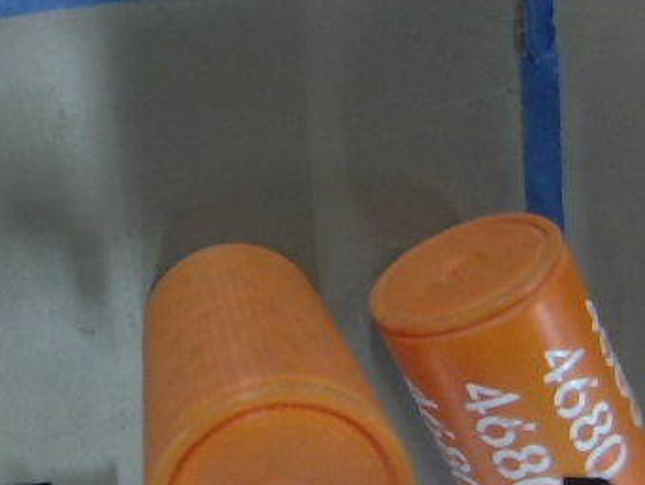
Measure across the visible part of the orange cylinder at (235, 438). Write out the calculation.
Physical span ≈ 4.2 cm
Opposite edges: (146, 440), (395, 436)
Apparent span = √((395 - 146)² + (440 - 436)²) = 249 px
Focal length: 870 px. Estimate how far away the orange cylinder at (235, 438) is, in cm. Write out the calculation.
Depth = focal length × physical span / apparent span = 870 × 4.2 / 249 = 14.7 cm
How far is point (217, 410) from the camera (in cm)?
13.9
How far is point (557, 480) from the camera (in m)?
0.187
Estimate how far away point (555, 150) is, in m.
0.219
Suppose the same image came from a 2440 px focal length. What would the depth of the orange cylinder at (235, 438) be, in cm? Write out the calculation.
Depth = focal length × physical span / apparent span = 2440 × 4.2 / 249 = 41.2 cm
